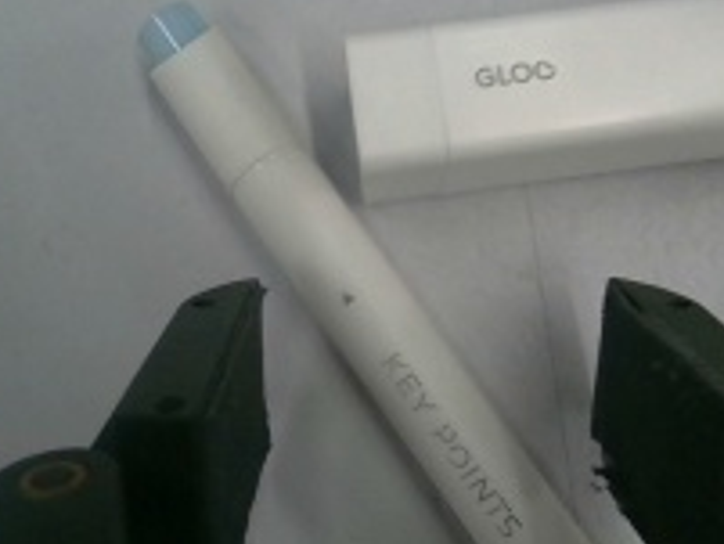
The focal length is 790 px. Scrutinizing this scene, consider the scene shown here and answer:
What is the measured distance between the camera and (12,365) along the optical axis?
0.119m

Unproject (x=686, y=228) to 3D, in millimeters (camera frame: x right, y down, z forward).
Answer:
(50, -7, 121)

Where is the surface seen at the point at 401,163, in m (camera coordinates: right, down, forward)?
(0.005, -0.014, 0.103)

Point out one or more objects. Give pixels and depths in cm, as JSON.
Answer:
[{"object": "white glue stick", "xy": [700, 73], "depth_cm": 10.3}, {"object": "white pen", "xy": [412, 390], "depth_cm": 10.3}]

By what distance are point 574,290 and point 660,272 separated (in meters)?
0.014

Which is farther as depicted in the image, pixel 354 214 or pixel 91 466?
pixel 354 214

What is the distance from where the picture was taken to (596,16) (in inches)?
4.09

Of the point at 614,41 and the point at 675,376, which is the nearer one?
the point at 675,376

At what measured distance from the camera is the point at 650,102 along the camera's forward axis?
0.103m

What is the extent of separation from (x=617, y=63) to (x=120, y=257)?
0.077 meters

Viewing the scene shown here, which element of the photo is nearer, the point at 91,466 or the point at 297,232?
the point at 91,466

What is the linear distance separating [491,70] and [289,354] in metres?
0.049

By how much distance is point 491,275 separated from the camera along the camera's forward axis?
0.392 ft

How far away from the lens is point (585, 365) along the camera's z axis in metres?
0.117

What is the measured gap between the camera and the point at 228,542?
0.245 ft

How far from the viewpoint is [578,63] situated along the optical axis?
4.05 inches

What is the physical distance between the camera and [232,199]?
0.403ft

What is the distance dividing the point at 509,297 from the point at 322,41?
0.167 feet
